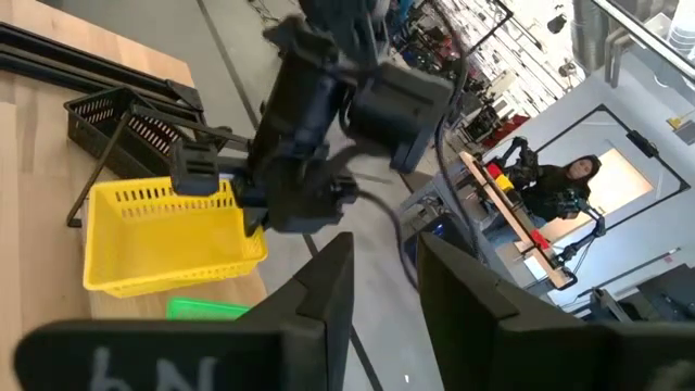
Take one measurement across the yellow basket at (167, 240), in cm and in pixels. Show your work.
Real size: about 11.9 cm
Opposite edges: (168, 178), (177, 287)
Size in the image = sqrt((177 - 168)^2 + (287 - 178)^2) = 109 px
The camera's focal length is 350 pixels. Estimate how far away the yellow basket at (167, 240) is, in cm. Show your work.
Distance = focal length * real size / size in the image = 350 * 11.9 / 109 = 38.2 cm
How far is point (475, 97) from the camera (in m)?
4.302
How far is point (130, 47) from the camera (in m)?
0.666
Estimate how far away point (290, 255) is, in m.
1.847
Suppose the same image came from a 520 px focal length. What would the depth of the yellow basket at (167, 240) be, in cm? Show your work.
Distance = focal length * real size / size in the image = 520 * 11.9 / 109 = 56.8 cm
